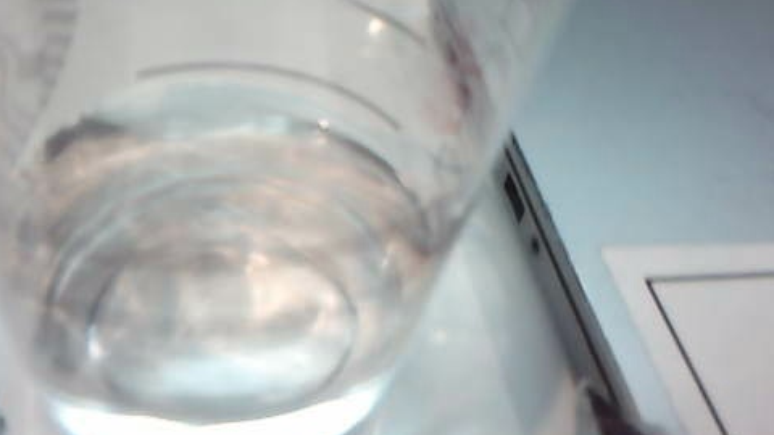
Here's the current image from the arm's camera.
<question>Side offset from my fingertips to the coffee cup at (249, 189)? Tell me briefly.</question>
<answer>My estimate is 18 mm to the left.</answer>
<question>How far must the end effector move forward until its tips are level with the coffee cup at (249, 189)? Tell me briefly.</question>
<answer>The coffee cup at (249, 189): 83 mm.</answer>
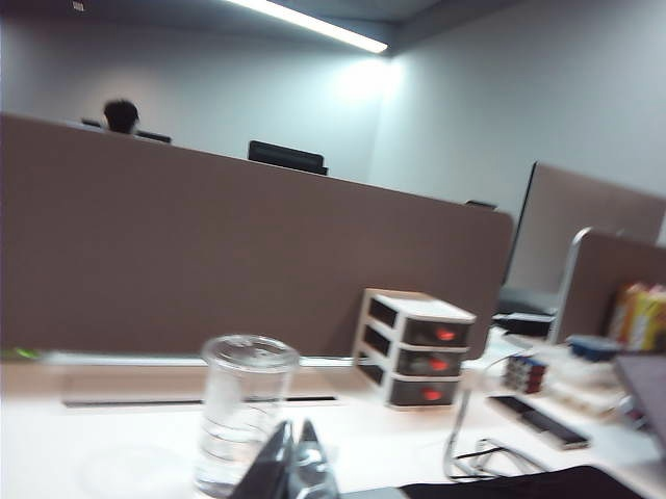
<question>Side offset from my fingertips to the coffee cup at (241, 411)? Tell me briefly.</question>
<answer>My estimate is 85 mm to the left.</answer>
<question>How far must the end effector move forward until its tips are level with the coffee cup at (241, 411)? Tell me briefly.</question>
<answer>The coffee cup at (241, 411): 243 mm.</answer>
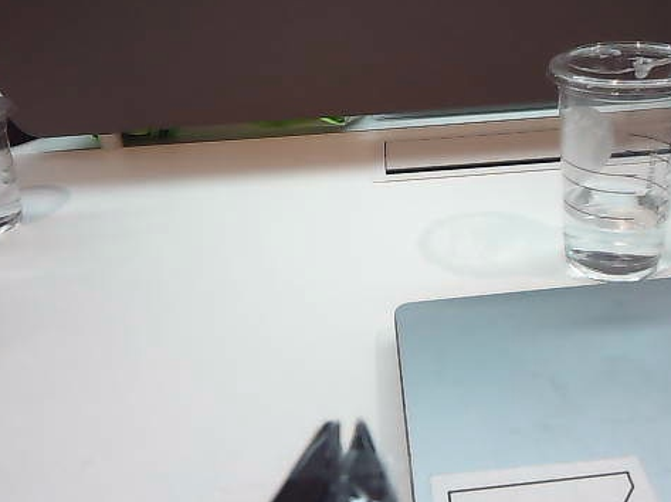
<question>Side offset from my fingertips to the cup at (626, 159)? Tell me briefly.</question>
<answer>My estimate is 140 mm to the right.</answer>
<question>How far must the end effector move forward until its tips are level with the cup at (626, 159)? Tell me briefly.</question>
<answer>The cup at (626, 159): 290 mm.</answer>
